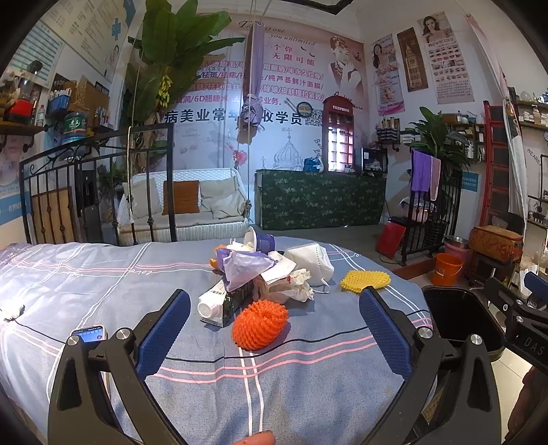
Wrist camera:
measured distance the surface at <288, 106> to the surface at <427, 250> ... 2.6 meters.
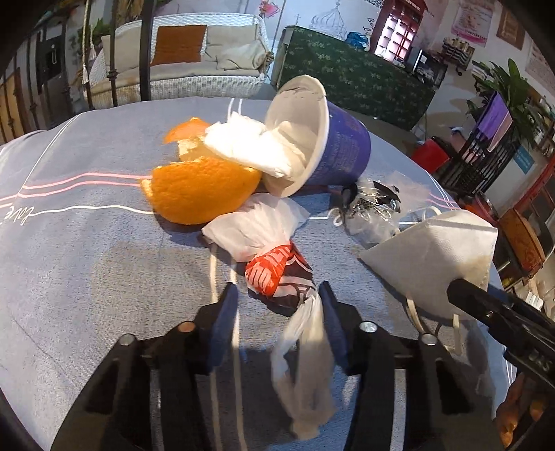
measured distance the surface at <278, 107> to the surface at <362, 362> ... 0.2 meters.
